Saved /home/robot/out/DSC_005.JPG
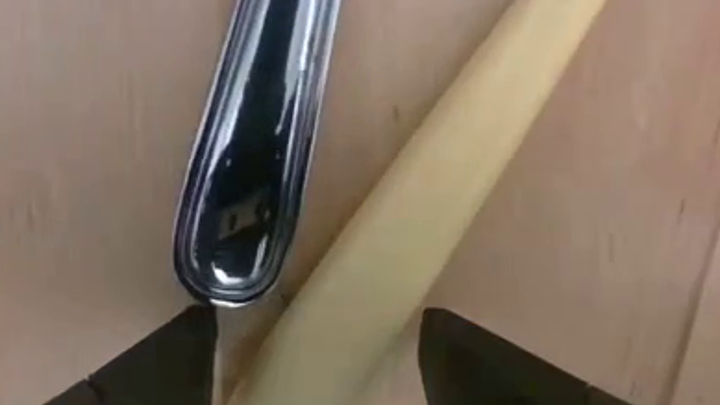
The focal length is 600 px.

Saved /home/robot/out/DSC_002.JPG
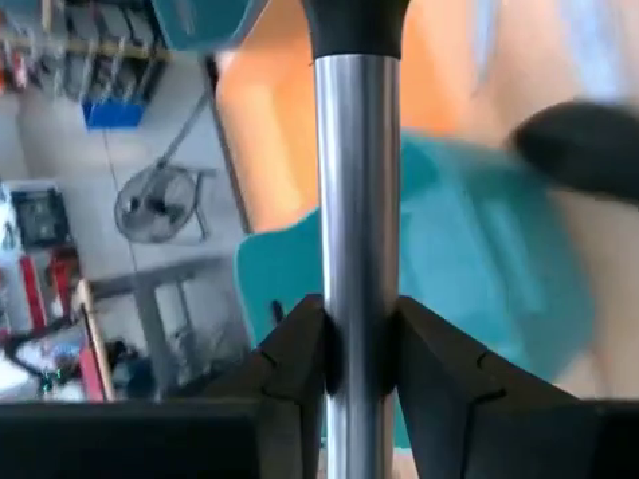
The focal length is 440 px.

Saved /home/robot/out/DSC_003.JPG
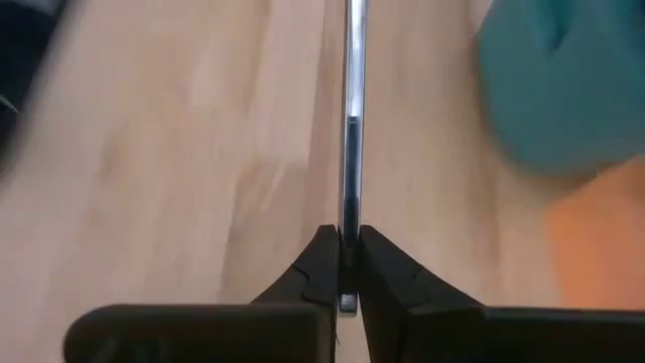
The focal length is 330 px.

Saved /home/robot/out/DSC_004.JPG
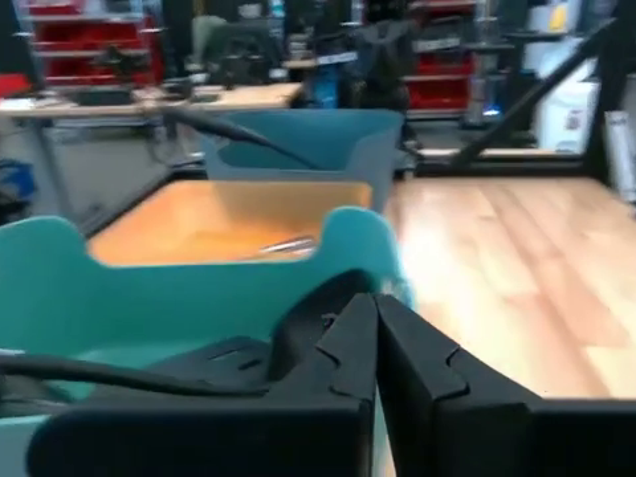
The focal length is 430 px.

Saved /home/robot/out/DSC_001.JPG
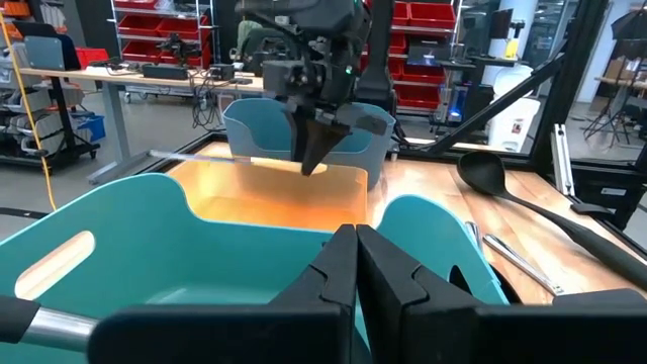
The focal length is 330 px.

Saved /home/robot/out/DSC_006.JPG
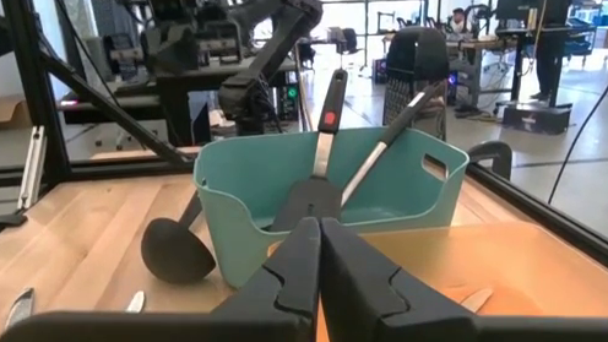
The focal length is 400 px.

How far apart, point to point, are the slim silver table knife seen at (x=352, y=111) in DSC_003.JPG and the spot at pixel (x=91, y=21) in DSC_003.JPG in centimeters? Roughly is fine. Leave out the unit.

25

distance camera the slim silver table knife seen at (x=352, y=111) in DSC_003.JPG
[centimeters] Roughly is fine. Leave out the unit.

10

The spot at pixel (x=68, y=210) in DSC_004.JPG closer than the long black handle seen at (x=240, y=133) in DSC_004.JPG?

No

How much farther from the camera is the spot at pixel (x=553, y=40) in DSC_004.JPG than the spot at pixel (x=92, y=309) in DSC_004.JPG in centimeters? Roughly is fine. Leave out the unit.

292

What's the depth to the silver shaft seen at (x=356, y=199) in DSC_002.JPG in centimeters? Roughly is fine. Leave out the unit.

9

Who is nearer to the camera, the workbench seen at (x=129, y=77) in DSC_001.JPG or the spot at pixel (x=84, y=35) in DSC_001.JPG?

workbench seen at (x=129, y=77) in DSC_001.JPG

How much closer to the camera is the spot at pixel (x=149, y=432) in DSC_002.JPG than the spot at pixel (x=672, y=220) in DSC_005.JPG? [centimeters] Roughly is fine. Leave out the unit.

8

